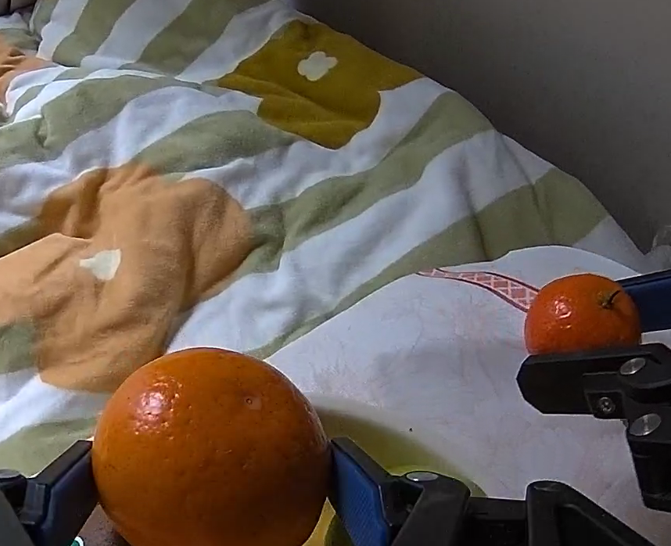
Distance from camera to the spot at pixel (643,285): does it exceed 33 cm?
No

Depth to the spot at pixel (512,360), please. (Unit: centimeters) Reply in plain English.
The depth is 24.9 cm.

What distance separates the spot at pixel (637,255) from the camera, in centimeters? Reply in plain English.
I'd estimate 52.2 cm.

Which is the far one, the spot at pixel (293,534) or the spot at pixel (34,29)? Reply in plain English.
That's the spot at pixel (34,29).

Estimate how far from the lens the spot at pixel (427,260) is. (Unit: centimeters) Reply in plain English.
It's 50.1 cm away.

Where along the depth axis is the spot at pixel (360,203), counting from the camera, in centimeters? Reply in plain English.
Somewhere near 56.3 cm.

